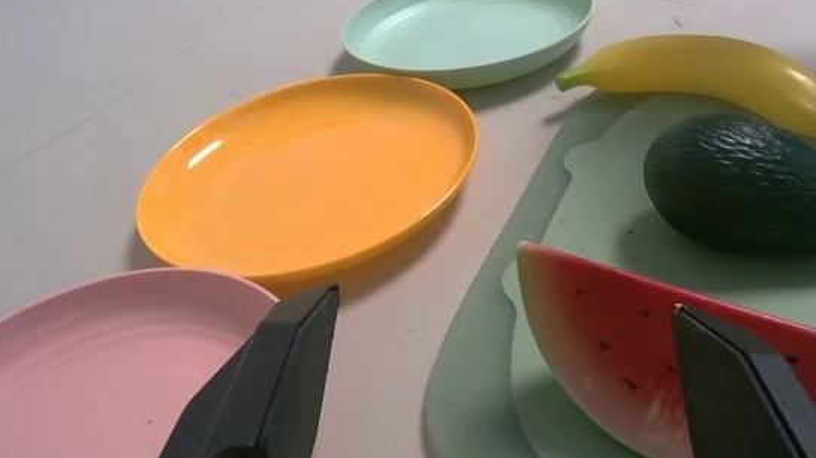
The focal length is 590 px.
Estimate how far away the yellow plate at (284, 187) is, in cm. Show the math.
Actual size ≈ 19.3 cm
Edge pixels: (141, 236), (474, 124)
Size in pixels = √((474 − 141)² + (236 − 124)²) = 351 px
Depth = focal length × actual size ÷ size in pixels = 590 × 19.3 ÷ 351 = 32.4 cm
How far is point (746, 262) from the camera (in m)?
0.261
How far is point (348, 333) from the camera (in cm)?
26.5
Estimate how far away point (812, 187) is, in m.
0.230
